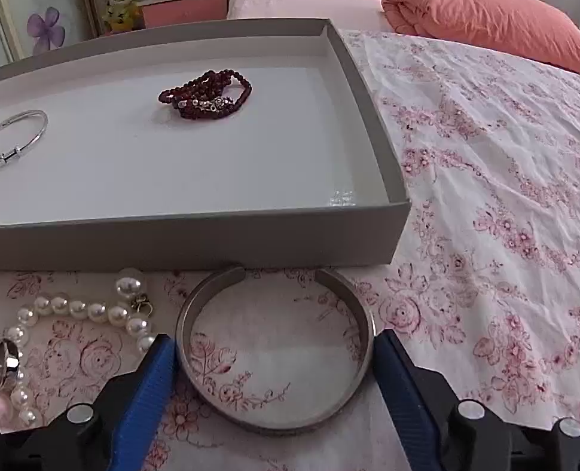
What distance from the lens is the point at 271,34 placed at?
0.256 metres

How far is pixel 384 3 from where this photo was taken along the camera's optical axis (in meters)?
1.226

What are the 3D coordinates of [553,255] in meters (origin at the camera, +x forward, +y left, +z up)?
(0.150, -0.132, -0.009)

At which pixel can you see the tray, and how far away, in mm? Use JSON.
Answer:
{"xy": [134, 245], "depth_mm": 125}

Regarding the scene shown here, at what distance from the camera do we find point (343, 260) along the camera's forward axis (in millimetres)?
139

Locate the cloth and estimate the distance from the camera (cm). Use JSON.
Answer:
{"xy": [516, 215], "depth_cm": 16.6}

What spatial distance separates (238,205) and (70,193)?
9.4 centimetres

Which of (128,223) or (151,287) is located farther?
(151,287)

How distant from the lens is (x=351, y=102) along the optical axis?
194 mm

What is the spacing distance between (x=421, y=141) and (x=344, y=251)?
107 mm

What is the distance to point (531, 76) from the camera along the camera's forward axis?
0.296 meters

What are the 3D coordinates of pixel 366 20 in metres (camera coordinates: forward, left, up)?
(1.179, -0.287, 0.797)

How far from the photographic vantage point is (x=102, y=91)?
0.786 feet

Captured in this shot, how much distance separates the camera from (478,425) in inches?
2.59

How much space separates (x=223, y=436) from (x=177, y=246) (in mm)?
67

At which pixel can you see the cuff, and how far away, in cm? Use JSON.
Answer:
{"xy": [277, 352], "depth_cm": 12.2}

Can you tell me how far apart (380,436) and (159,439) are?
0.071 metres

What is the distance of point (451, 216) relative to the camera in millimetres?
164

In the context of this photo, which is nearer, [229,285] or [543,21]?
[229,285]

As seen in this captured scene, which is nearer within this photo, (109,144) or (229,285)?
(229,285)
